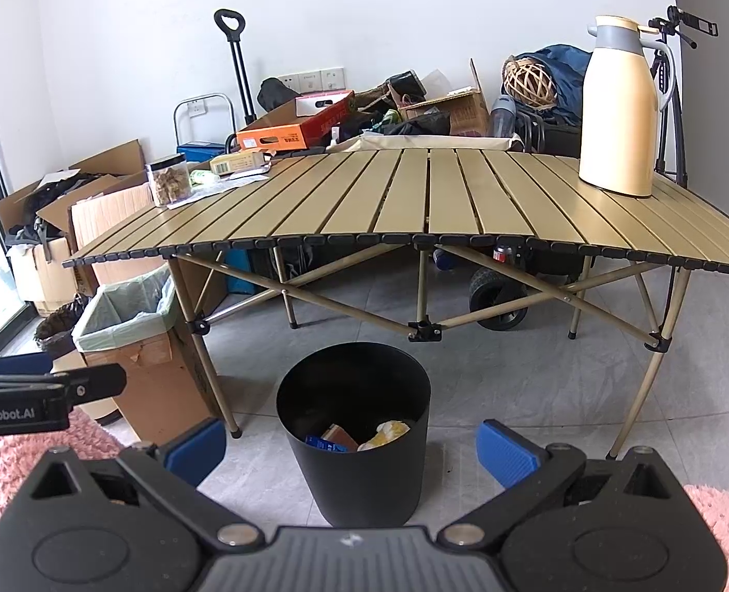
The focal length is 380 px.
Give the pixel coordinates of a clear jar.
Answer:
(169, 180)

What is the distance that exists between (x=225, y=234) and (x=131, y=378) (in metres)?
0.429

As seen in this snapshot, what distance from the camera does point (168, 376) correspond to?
69.1cm

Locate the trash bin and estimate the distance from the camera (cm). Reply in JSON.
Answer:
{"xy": [351, 469], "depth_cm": 45.3}

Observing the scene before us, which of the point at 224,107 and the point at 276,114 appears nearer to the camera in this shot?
the point at 276,114

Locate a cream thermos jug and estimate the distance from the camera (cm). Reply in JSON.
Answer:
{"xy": [620, 109], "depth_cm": 45.9}

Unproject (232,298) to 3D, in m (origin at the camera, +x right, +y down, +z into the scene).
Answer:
(-0.480, 0.003, 1.350)

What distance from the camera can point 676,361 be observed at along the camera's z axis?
0.827m

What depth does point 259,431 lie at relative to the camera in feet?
2.646

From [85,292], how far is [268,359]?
3.041 ft

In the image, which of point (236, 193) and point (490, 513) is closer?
point (490, 513)

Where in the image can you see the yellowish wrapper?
[386, 433]

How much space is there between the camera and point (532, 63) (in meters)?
1.025

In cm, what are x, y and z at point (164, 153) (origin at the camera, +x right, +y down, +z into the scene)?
(-90.7, -67.6, 151.4)

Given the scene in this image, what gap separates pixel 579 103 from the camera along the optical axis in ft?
3.257

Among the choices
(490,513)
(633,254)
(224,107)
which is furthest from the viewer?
(224,107)

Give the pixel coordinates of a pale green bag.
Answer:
(128, 314)

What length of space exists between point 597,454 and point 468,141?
77.9cm

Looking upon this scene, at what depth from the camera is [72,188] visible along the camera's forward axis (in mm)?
1346

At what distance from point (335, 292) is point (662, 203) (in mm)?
1026

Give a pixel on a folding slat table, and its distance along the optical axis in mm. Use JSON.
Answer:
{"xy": [455, 201], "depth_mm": 491}

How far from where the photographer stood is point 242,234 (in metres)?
0.455

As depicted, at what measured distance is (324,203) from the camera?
0.532 m
